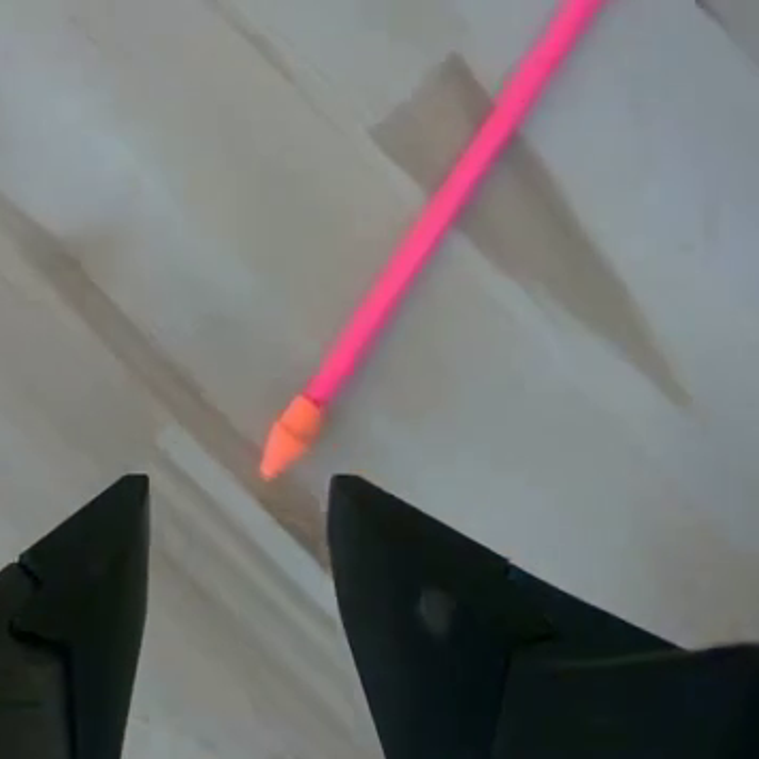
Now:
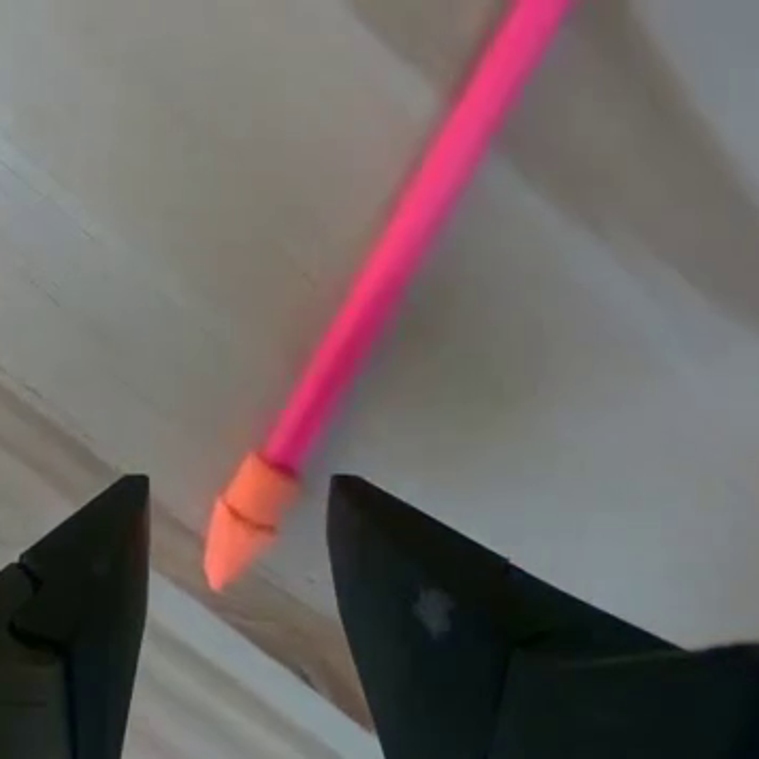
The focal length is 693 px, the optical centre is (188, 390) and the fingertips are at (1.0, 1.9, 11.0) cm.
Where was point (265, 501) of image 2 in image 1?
[307, 423]
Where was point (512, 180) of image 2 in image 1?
[469, 249]
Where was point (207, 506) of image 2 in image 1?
[268, 427]
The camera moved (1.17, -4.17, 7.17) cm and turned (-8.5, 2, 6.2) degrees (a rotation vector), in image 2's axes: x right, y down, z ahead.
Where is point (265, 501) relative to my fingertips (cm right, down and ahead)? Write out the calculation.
Match in image 1: (307, 423)
Lens distortion: small
Without the rotation = (307, 423) rotated by (8.5, -2, -6.2) degrees = (280, 308)
Parallax in y = 308 − 501 = -193 px
Pixels from centre = 308 − 390 = -82 px
Depth = (focal length × move down − pixels from centre × move ahead) ÷ parallax = (693 × (-4.17) − (-82) × 7.17) ÷ (-193) = (-2889.81 − (-587.94)) ÷ (-193) = -2301.87 ÷ (-193) = 11.9 cm
Right of the camera = (x − centre x) × depth ÷ focal length = (265 − 188) × 11.9 ÷ 693 = 1.3 cm
Down from the camera = (y − centre y) × depth ÷ focal length = (501 − 390) × 11.9 ÷ 693 = 1.9 cm
From the fingertips = (right, down, depth) − fingertips = (1.3, 1.9, 11.9) − (1.0, 1.9, 11.0) = (0.3, 0.0, 0.9) cm
Between the fingers? maybe
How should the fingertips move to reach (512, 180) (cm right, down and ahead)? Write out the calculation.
Match in image 1: (469, 249)
Lens distortion: small
Without the rotation = (469, 249) rotated by (8.5, -2, -6.2) degrees = (430, 111)
Parallax in x = 430 − 512 = -82 px
Pixels from centre = 430 − 188 = 242 px
Depth = (focal length × move right − pixels from centre × move ahead) ÷ parallax = (693 × 1.17 − 242 × 7.17) ÷ (-82) = (810.81 − 1735.14) ÷ (-82) = -924.33 ÷ (-82) = 11.3 cm
Right of the camera = (x − centre x) × depth ÷ focal length = (512 − 188) × 11.3 ÷ 693 = 5.3 cm
Down from the camera = (y − centre y) × depth ÷ focal length = (180 − 390) × 11.3 ÷ 693 = -3.4 cm
From the fingertips = (right, down, depth) − fingertips = (5.3, -3.4, 11.3) − (1.0, 1.9, 11.0) = (4.3, -5.3, 0.3) cm
Between the fingers? no
